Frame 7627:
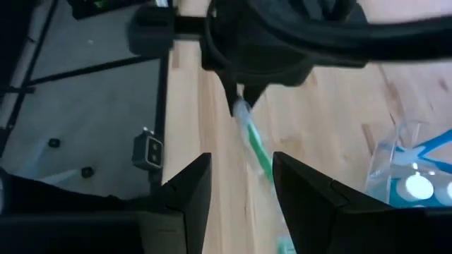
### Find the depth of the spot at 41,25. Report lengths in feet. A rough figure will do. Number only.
7

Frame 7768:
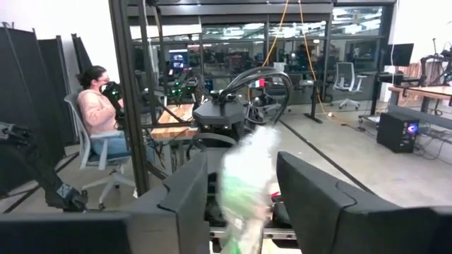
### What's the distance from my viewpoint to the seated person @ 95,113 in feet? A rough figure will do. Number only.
6

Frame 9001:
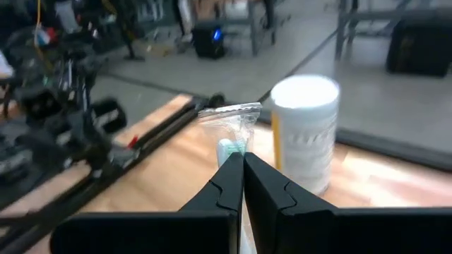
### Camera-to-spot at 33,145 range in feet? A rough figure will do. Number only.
1

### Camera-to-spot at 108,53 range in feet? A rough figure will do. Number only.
14

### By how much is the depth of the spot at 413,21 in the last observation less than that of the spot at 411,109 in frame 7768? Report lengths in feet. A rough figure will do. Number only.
4

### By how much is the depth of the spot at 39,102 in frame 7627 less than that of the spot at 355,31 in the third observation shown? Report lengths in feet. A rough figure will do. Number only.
4

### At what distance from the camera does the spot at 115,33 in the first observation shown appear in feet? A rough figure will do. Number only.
6

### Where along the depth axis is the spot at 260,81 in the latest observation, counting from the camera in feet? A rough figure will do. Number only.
9

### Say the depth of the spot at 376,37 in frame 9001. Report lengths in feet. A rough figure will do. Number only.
9

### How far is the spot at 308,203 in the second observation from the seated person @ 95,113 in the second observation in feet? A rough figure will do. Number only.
7

